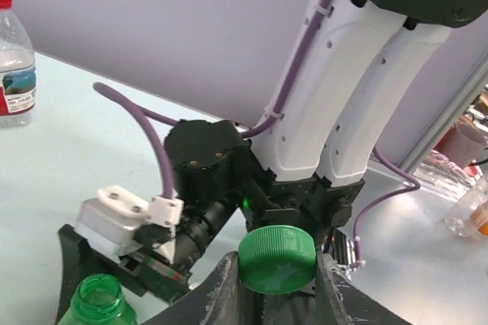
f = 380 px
Query: What does the green cap at (277, 260) measure across? Give it in inches.
Result: roughly 1.1 inches
Query: Estimate depth: the green cap at (277, 260). Give it in inches.
Result: roughly 5.2 inches
